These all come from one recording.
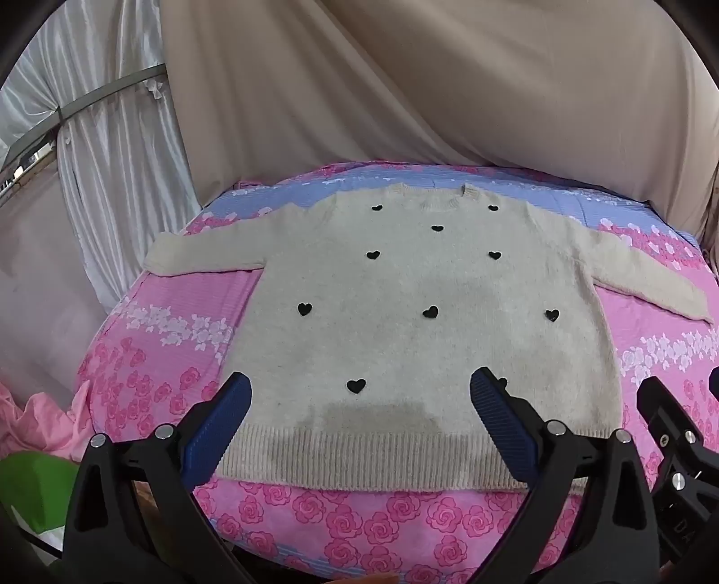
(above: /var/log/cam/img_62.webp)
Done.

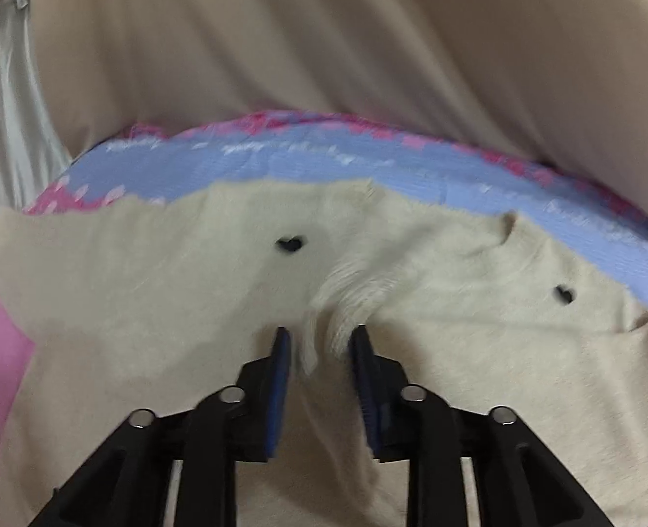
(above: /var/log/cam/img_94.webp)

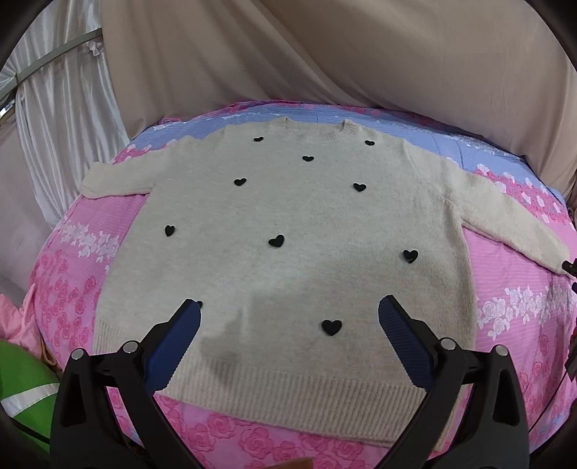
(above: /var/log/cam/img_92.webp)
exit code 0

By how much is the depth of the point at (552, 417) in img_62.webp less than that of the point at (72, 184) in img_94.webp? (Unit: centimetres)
13.6 cm.
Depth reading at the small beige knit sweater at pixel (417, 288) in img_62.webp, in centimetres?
About 36.2 cm.
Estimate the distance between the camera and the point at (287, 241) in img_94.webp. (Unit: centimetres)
About 22.8 cm.
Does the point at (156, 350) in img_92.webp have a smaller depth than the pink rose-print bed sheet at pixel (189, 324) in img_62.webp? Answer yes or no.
Yes.
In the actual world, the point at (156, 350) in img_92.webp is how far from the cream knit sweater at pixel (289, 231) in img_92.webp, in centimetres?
About 22.7 cm.
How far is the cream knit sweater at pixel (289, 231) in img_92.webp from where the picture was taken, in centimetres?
About 28.0 cm.
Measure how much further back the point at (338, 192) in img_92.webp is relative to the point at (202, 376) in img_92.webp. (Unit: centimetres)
About 13.4 cm.
